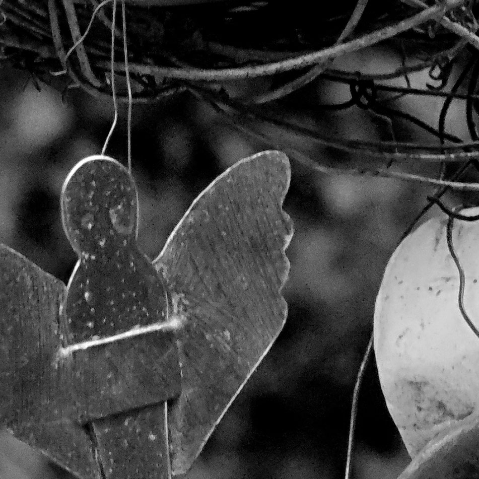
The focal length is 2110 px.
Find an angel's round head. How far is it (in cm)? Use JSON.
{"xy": [99, 204], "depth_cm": 49.5}
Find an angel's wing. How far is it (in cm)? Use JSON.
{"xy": [226, 291], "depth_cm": 50.7}
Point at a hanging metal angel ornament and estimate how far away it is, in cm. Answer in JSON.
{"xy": [125, 370], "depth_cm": 50.2}
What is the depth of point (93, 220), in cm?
49.5
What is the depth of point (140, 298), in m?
0.50
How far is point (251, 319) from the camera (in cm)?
51.0
